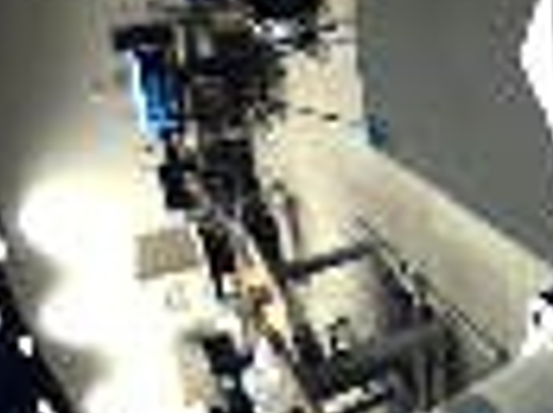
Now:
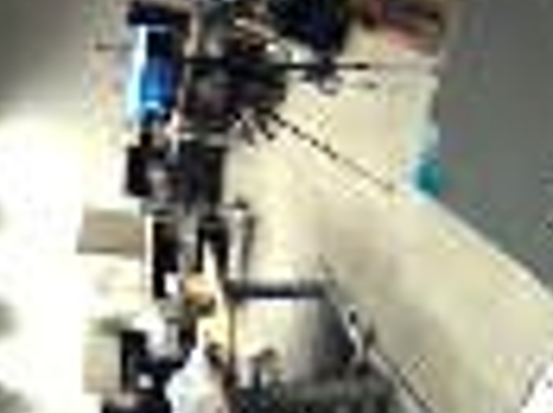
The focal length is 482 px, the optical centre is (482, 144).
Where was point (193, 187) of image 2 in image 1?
[229, 185]
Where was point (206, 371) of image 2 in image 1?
[273, 359]
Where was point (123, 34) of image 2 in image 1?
[114, 65]
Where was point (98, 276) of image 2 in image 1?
[166, 295]
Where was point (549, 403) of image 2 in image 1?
[540, 341]
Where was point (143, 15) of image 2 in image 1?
[127, 40]
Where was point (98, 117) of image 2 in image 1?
[118, 150]
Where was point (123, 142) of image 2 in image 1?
[151, 164]
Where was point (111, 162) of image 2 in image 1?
[145, 186]
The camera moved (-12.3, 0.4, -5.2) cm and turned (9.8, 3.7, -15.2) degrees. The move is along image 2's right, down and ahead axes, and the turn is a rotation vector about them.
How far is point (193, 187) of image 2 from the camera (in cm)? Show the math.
Same point in image 1: (229, 185)
Lens distortion: too large to triangulate
Depth ≈ 473.1 cm
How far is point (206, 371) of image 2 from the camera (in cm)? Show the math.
Same point in image 1: (273, 359)
Lens distortion: too large to triangulate
Depth ≈ 158.3 cm
